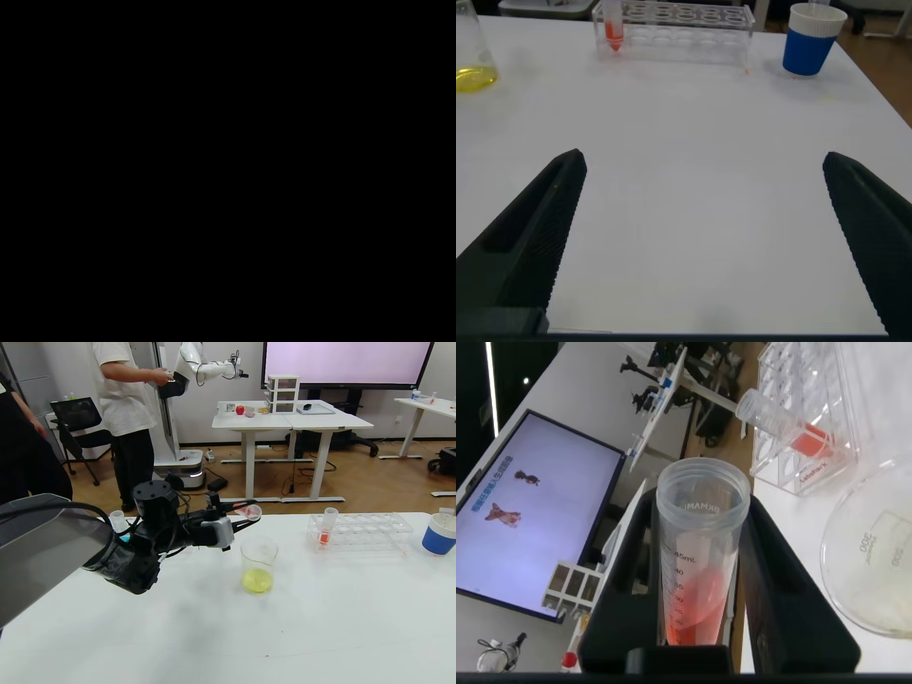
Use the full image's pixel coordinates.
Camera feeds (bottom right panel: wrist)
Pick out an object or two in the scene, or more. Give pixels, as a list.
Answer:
- tube (699, 565)
- beaker (900, 556)

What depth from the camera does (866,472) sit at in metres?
0.292

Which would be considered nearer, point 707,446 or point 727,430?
point 727,430

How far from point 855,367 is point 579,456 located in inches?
122.99

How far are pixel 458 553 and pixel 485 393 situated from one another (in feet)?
12.940

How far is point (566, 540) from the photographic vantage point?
9.093 feet

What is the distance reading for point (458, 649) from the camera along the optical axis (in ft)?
7.732

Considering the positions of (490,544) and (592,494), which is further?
(592,494)

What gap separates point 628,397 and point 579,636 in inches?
135.68

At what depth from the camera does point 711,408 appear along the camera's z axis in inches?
117.44

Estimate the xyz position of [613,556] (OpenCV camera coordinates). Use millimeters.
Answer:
(-412, 256, 1768)

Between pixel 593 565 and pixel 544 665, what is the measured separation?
0.940 metres

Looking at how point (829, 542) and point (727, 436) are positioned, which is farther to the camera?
point (727, 436)

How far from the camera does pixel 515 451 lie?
2.877m

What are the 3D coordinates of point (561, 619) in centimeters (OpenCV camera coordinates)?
(-101.3, 88.6, 249.9)

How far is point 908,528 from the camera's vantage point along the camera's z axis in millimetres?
164

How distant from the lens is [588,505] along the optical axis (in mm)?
2999

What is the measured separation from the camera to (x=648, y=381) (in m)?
4.536
